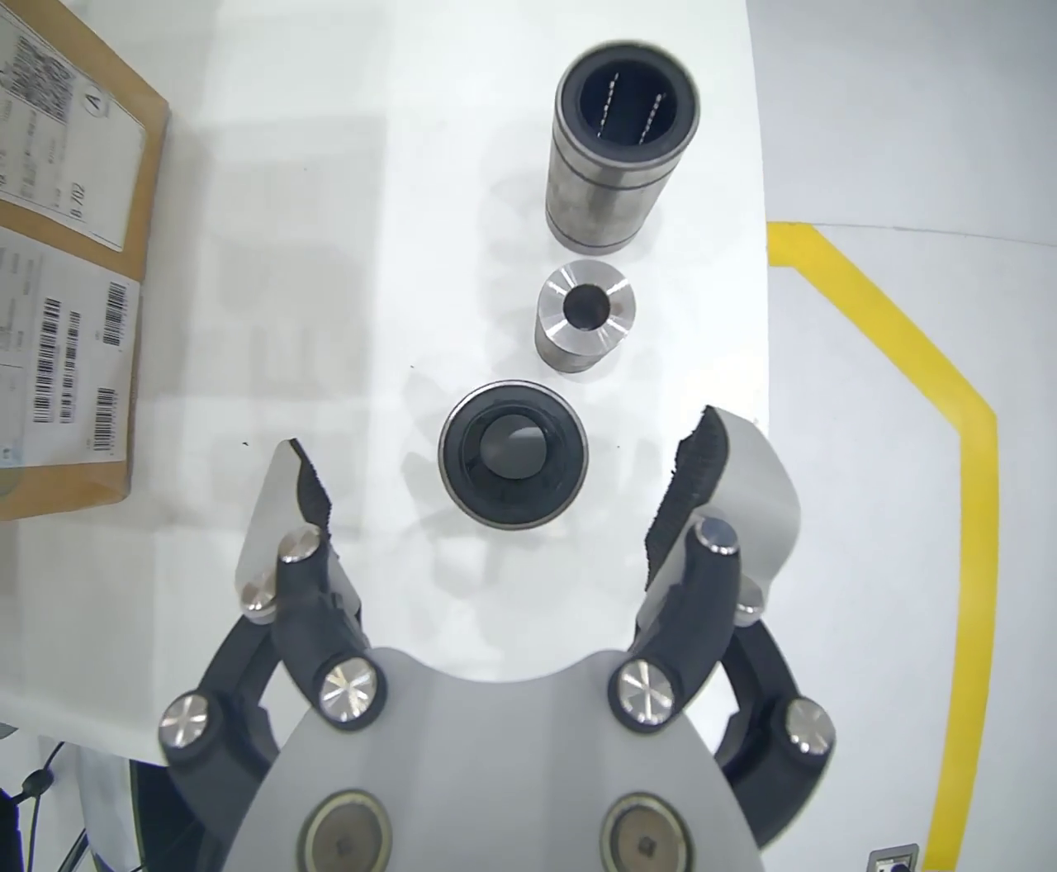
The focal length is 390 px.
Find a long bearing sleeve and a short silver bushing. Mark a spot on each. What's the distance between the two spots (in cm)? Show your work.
Long bearing sleeve: at (622, 158), depth ≈ 13.0 cm
Short silver bushing: at (585, 318), depth ≈ 15.7 cm
Offset across the image ≈ 4.9 cm
Depth offset = 15.7 - 13.0 = 2.7 cm
Straight-line distance = sqrt(offset across the image^2 + depth offset^2) = sqrt(4.9^2 + 2.7^2) = 5.6 cm
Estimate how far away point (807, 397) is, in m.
0.756
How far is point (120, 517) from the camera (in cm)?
20.9
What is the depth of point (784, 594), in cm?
74.3
